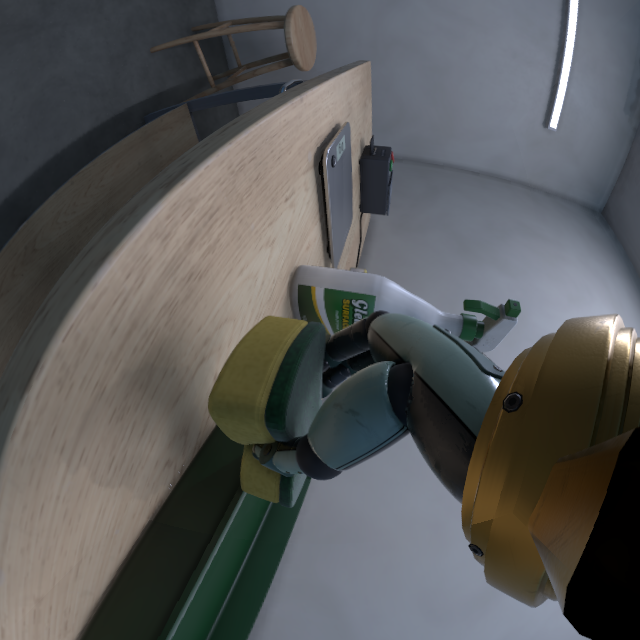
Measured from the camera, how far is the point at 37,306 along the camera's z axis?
43.9 centimetres

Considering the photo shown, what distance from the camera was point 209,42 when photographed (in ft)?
2.959

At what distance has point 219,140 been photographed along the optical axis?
16.5 cm

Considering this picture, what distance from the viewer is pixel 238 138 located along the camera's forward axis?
167 mm

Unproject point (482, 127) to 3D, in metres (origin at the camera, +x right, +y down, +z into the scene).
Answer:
(0.864, -1.023, 1.100)

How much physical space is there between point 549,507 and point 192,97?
1.462m

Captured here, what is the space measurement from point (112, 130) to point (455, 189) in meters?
1.529

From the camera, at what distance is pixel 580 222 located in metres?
1.053

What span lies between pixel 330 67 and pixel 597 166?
5.346ft

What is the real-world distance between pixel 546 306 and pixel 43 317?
45.20 inches

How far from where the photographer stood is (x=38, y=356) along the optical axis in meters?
0.071

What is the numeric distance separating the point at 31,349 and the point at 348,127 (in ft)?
1.611

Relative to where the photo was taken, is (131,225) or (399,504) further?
(399,504)

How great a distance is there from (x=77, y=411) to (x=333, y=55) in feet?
5.472

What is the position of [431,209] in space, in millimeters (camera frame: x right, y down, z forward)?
(485, -480, 1113)

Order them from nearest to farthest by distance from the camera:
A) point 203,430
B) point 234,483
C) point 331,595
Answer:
point 234,483 < point 203,430 < point 331,595

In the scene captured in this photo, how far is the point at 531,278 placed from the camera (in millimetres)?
853

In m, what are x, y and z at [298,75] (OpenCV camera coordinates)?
(-0.116, -1.315, 1.136)

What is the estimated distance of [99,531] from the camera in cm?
8.7

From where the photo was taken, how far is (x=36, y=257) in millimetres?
415

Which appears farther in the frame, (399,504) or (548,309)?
(548,309)

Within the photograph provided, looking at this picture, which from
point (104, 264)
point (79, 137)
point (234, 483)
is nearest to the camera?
point (104, 264)

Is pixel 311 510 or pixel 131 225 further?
pixel 311 510
